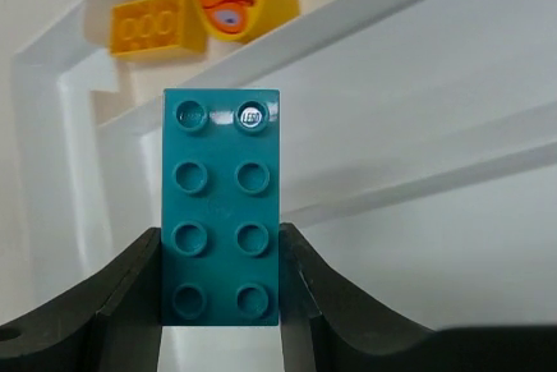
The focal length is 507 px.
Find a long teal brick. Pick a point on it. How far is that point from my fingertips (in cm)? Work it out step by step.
Where the fingertips would meet: pixel (222, 236), depth ≈ 14.9 cm
Long teal brick: pixel (220, 206), depth ≈ 13.2 cm
Ahead = object depth - fingertip depth = 13.2 - 14.9 = -1.7 cm
Right of the fingertips ≈ 0.0 cm
Down from the fingertips ≈ -1.0 cm
Total distance = √(ahead² + right² + down²) = √((-1.7)² + 0.0² + (-1.0)²) = 2.0 cm
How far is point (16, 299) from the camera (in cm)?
43.3
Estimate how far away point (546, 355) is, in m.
0.032
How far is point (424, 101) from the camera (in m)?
0.211
